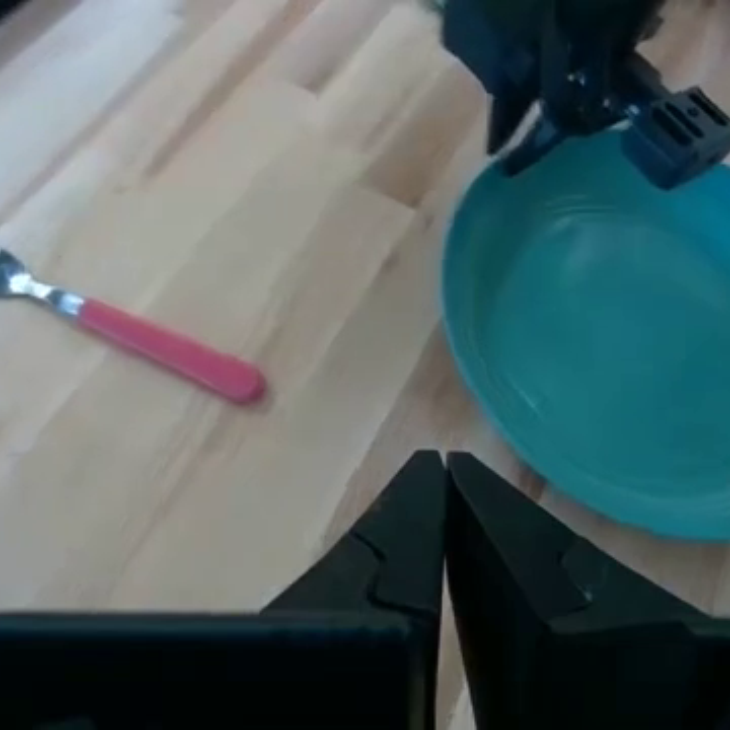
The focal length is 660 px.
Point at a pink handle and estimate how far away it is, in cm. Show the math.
Position in the image: (224, 374)
Edges: (84, 305), (262, 393)
Size in pixels = √((262 − 84)² + (393 − 305)²) = 199 px
True size ≈ 9.8 cm
Distance from the camera = focal length × true size / size in pixels = 660 × 9.8 / 199 = 32.5 cm
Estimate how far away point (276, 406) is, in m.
0.321
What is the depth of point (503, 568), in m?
0.071
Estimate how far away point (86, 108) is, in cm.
37.2
